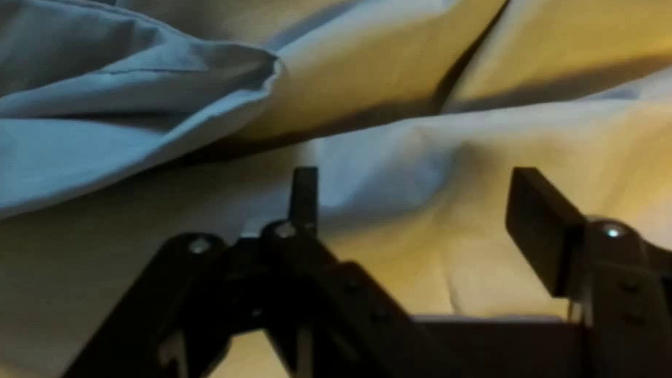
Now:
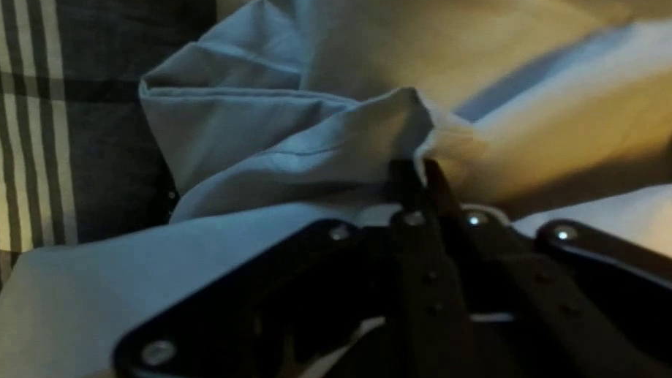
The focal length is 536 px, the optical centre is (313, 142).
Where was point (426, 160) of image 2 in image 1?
moved
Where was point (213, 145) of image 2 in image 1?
[15, 45]
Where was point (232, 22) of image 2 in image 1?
out of view
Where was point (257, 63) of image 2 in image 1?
out of view
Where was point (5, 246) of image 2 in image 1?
out of view
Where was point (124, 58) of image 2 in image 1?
out of view
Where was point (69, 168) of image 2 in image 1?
out of view
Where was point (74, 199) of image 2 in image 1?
out of view
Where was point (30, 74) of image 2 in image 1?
out of view
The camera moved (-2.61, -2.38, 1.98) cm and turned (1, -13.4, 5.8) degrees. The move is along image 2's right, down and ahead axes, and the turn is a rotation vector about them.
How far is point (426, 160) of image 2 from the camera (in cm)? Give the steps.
In image 1: it moved, so can't triangulate
Estimated depth ≈ 16.4 cm
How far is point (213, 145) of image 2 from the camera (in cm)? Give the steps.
In image 1: (15, 45)
Lens distortion: small
With the camera's turn undone = (15, 45) rotated by (-1, 13.4, -5.8) degrees = (156, 85)
Disparity in y = 85 − 145 = -60 px
Pixels from centre = 85 − 142 = -57 px
Depth = (focal length × move down − pixels from centre × move ahead) / disparity = (536 × (-2.38) − (-57) × 1.98) / (-60) = (-1275.68 − (-112.86)) / (-60) = -1162.82 / (-60) = 19.4 cm
